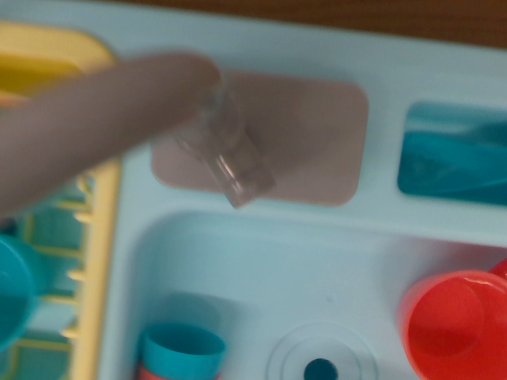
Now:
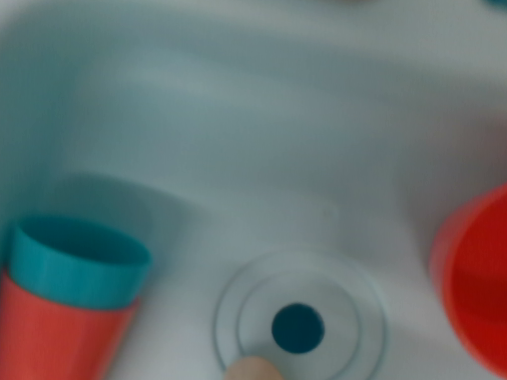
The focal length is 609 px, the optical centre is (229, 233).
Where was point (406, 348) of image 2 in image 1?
[391, 379]
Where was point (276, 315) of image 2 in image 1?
[305, 368]
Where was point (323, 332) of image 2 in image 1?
[337, 375]
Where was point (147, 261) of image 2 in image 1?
[224, 348]
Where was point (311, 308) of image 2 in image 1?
[327, 360]
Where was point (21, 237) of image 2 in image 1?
[150, 342]
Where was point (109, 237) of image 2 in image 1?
[194, 332]
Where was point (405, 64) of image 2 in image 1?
[359, 229]
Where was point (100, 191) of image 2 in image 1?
[184, 303]
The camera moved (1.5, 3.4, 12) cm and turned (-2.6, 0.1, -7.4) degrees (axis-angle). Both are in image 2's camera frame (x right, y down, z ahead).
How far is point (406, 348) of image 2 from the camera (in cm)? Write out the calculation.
Same point in image 1: (391, 379)
Lens distortion: small
Corrected for the turn = (391, 379) rotated by (2.6, -0.1, 7.4) degrees = (370, 369)
Parallax in x = 370 - 406 = -36 px
Pixels from centre = 370 - 229 = 141 px
Depth = (focal length * move right - pixels from centre * move ahead) / parallax = (609 * 1.5 - 141 * 12) / (-36) = (913.5 - 1692) / (-36) = -778.5 / (-36) = 21.6 cm
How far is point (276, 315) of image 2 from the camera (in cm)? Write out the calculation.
Same point in image 1: (305, 368)
Lens distortion: small
Corrected for the turn = (305, 368) rotated by (2.6, -0.1, 7.4) degrees = (287, 348)
Parallax in y = 348 - 315 = 33 px
Pixels from centre = 348 - 233 = 115 px
Depth = (focal length * move down - pixels from centre * move ahead) / parallax = (609 * 3.4 - 115 * 12) / 33 = (2070.6 - 1380) / 33 = 690.6 / 33 = 20.9 cm
